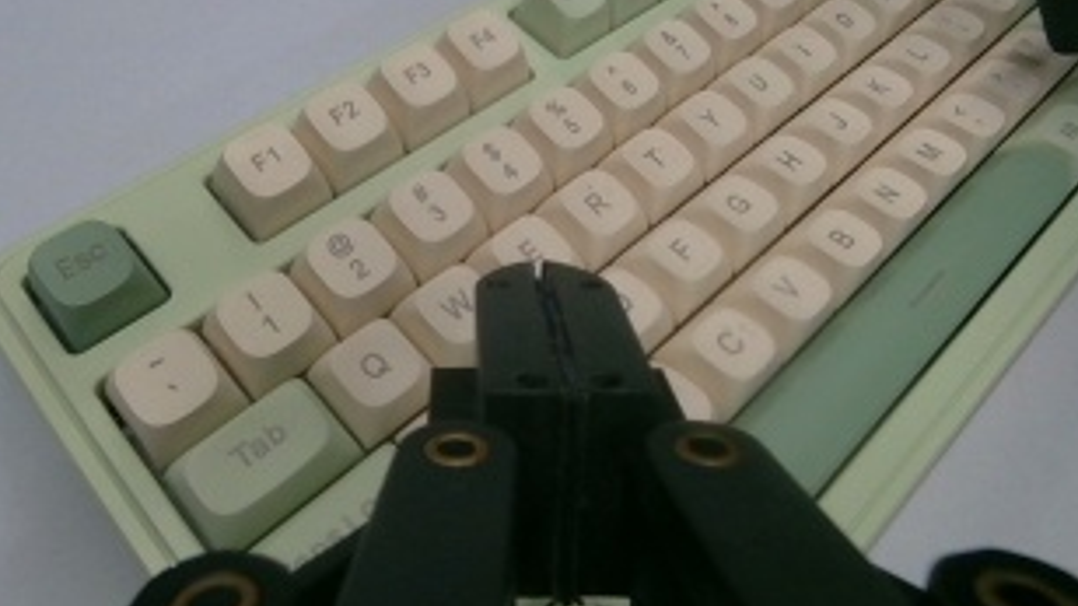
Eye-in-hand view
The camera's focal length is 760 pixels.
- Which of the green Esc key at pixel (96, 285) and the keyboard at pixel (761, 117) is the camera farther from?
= keyboard
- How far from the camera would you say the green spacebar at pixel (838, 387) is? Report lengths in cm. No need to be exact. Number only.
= 14
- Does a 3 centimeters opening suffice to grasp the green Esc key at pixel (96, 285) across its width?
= yes
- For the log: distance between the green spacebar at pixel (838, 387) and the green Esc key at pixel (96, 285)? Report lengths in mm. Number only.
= 133
